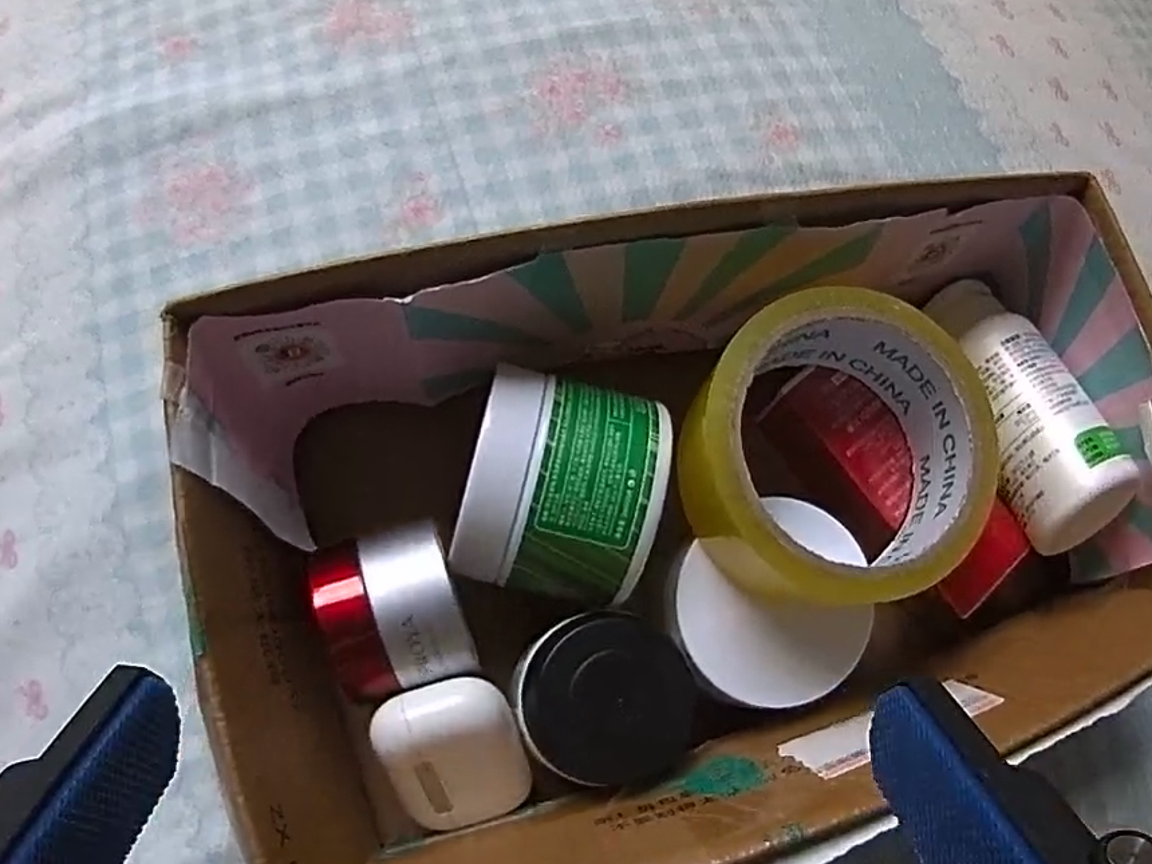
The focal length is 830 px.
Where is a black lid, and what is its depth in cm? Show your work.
Position in the image: (603, 697)
Edge pixels: (527, 744), (686, 664)
Size in pixels = sqrt((686 - 527)**2 + (744 - 664)**2) = 178 px
Actual size ~ 5.3 cm
Distance = focal length * actual size / size in pixels = 830 * 5.3 / 178 = 24.7 cm
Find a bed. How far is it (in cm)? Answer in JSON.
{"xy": [529, 67], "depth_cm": 34.6}
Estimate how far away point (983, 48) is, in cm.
36.7
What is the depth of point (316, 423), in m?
0.291
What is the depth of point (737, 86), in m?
0.347
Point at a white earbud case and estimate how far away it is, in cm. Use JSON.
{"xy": [449, 750], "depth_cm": 23.3}
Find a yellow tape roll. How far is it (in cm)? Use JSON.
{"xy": [851, 442], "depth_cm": 26.5}
